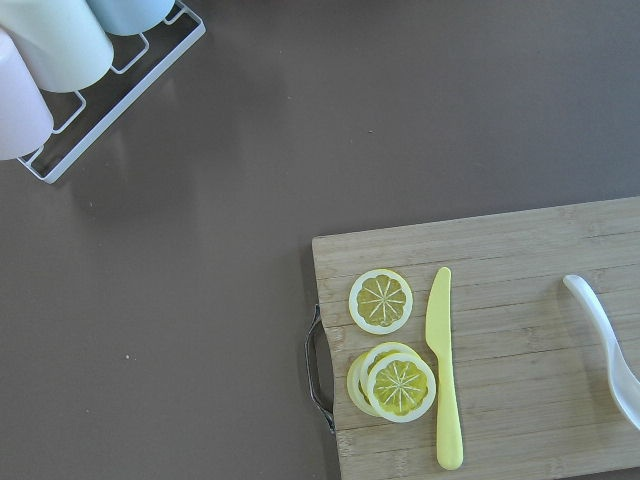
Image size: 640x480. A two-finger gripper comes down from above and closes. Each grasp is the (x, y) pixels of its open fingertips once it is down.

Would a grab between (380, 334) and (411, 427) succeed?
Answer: Yes

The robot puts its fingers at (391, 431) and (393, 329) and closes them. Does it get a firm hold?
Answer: Yes

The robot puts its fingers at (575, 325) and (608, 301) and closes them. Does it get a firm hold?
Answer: Yes

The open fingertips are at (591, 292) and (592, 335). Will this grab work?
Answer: No

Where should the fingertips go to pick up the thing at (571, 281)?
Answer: [[576, 324], [608, 305]]

